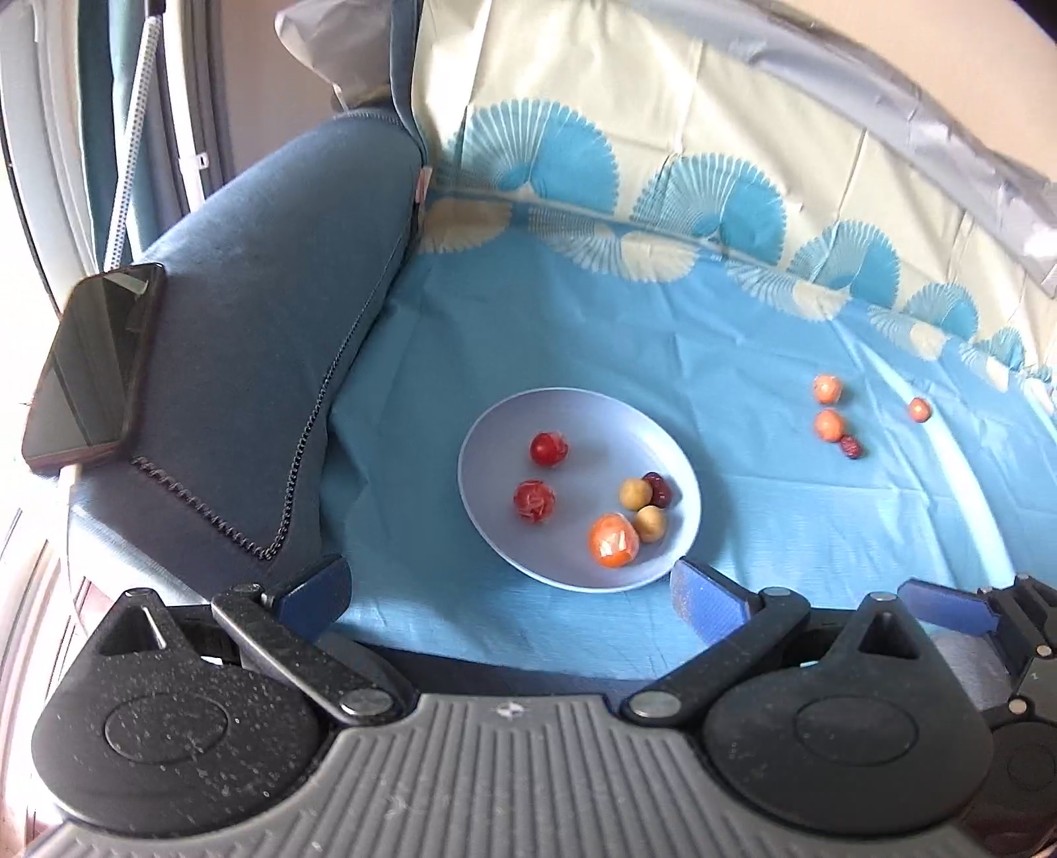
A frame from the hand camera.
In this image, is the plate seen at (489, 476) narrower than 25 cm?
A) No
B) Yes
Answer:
B
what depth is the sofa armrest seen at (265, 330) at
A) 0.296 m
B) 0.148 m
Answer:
A
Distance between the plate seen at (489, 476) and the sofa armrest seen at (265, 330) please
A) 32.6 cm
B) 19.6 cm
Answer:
B
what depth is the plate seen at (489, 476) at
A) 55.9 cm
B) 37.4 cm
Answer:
B
